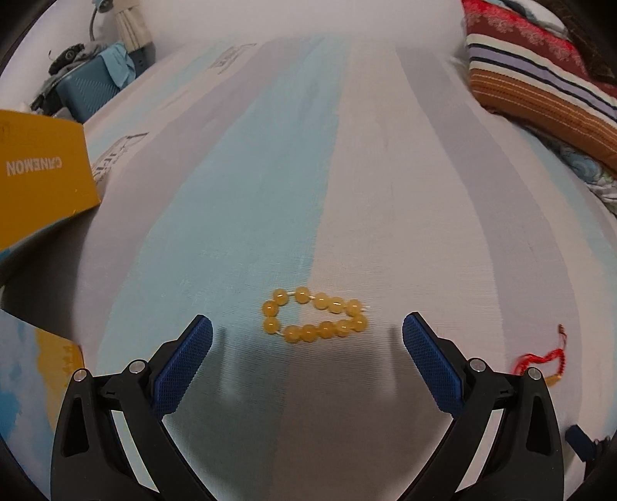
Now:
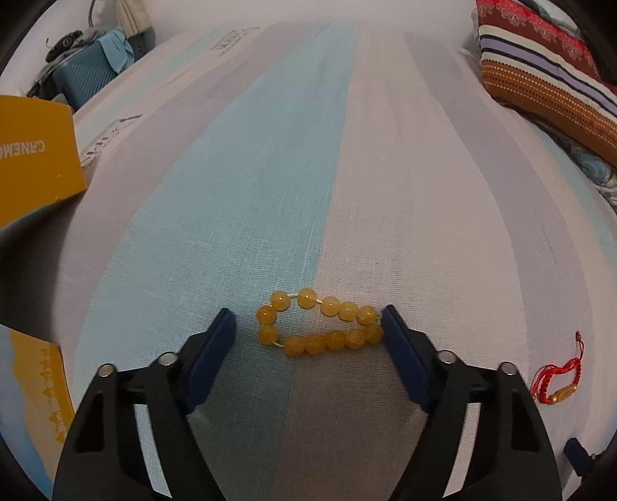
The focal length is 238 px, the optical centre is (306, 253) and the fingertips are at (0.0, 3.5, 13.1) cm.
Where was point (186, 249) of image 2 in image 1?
[198, 257]
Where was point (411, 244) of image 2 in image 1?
[393, 247]
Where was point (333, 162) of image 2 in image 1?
[324, 178]
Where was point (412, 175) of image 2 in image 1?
[397, 187]
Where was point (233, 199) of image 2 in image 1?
[237, 214]
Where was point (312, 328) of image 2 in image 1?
[307, 320]
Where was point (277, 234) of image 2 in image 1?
[276, 242]
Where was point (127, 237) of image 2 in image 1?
[143, 249]
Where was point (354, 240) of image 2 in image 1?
[343, 245]
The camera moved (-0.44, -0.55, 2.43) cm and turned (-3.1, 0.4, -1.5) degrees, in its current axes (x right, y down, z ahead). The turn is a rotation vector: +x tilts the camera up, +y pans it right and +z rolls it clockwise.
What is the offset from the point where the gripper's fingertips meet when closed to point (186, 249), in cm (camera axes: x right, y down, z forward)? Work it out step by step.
Match in image 1: (198, 257)
Lens distortion: too large to triangulate
Depth by eye ≈ 13.6 cm
Right of the camera ≈ -7.5 cm
Down from the camera ≈ -0.3 cm
From the fingertips = (right, down, depth) - fingertips = (-7.5, -0.3, 13.6) - (0.0, 3.5, 13.1) = (-7.5, -3.8, 0.5) cm
Between the fingers? no
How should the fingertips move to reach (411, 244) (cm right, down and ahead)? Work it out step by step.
Match in image 1: (393, 247)
Lens distortion: too large to triangulate
Depth by eye ≈ 13.7 cm
Right of the camera ≈ 6.5 cm
Down from the camera ≈ -0.6 cm
From the fingertips = (right, down, depth) - fingertips = (6.5, -0.6, 13.7) - (0.0, 3.5, 13.1) = (6.5, -4.1, 0.6) cm
Between the fingers? no
